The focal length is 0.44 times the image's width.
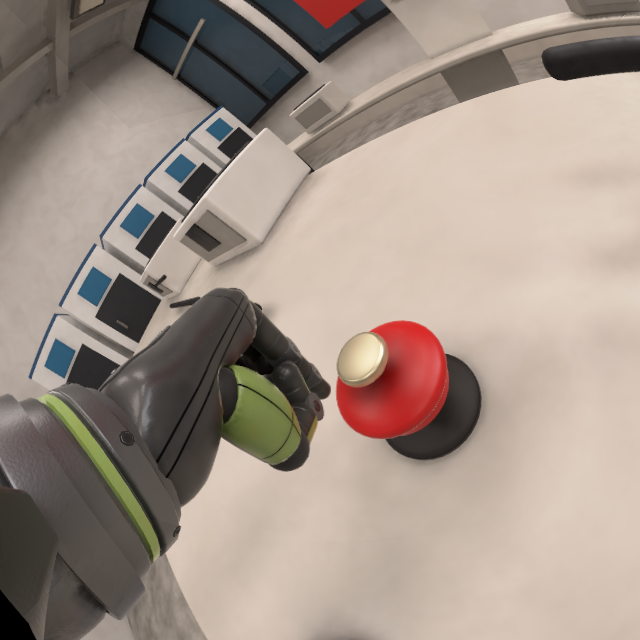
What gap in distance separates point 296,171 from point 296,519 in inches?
45.67

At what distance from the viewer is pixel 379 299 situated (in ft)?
1.381

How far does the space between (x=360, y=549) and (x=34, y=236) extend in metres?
5.186

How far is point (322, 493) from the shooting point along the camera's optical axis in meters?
0.307

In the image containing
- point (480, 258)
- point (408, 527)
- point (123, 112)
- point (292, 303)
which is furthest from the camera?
point (123, 112)

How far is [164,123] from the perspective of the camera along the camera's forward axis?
3765 millimetres

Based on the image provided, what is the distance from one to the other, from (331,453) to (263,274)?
23.60 inches

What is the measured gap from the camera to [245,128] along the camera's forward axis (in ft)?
11.125

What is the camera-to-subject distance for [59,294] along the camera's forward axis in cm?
294.8

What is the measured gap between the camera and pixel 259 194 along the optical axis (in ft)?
3.146

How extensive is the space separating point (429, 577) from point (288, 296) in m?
0.572

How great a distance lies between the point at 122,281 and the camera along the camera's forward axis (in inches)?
99.98

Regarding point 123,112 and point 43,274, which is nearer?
point 43,274

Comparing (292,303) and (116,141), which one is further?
(116,141)

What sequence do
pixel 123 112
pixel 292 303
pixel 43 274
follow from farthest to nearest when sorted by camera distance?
1. pixel 123 112
2. pixel 43 274
3. pixel 292 303

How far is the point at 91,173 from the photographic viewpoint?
10.111ft

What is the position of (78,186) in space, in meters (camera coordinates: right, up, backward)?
(-3.839, 2.122, -2.971)

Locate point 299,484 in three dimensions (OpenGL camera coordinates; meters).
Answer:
(-0.028, -0.223, -0.339)

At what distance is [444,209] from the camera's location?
1.362 feet

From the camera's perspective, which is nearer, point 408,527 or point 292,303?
point 408,527

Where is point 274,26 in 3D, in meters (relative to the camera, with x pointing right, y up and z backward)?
(-0.663, 4.274, -2.481)

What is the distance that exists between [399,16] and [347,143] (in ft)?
9.869

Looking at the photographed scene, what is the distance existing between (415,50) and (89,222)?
528.5cm
